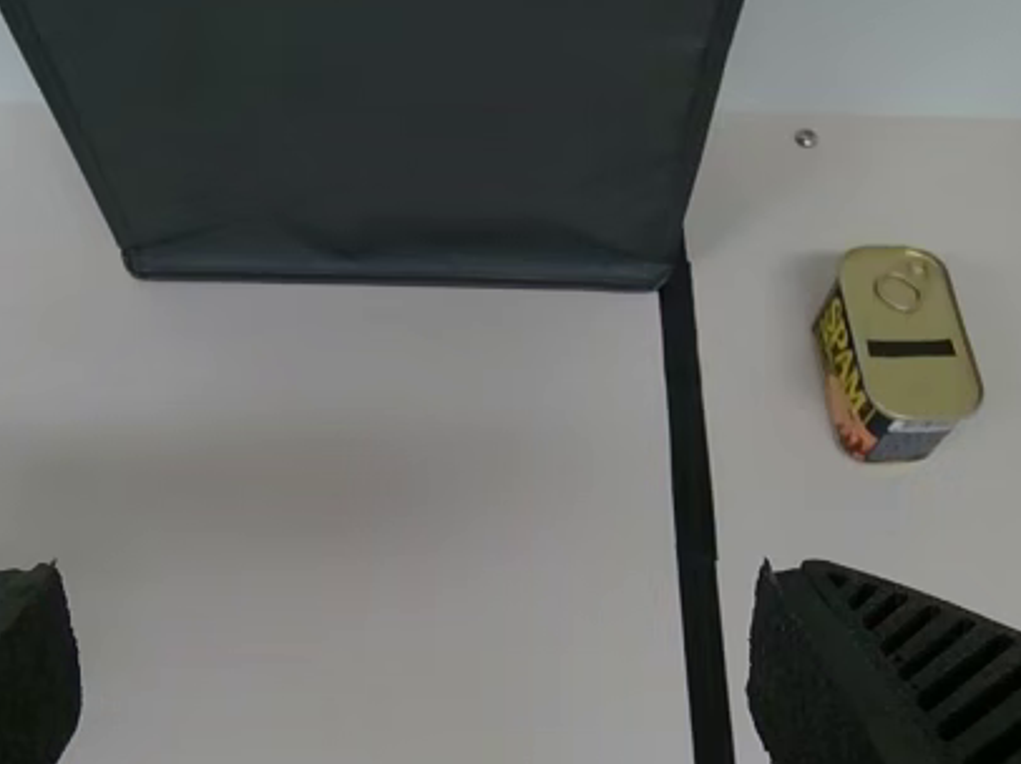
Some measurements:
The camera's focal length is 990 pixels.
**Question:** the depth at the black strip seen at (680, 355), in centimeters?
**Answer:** Somewhere near 51.3 cm.

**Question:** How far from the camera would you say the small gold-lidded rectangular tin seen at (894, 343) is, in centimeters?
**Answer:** The depth is 46.6 cm.

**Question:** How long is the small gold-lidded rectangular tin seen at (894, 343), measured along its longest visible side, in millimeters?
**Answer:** Best guess, 107 mm.

